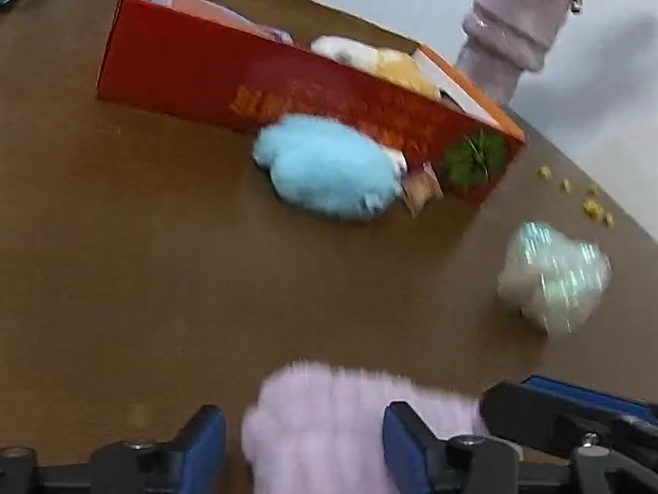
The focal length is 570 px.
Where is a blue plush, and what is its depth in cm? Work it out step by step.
Location: (329, 169)
Edges: (258, 137), (395, 198)
Span in the image = √((395 − 258)² + (198 − 137)²) = 150 px
Physical span ≈ 9.0 cm
Depth = focal length × physical span / span in the image = 570 × 9.0 / 150 = 34.2 cm
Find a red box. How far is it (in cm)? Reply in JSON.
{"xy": [172, 62], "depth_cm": 32.7}
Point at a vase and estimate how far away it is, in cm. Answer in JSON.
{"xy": [511, 24], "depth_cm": 70.5}
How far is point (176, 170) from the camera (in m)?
0.303
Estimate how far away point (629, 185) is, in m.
0.783
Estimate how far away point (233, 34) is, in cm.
32.3
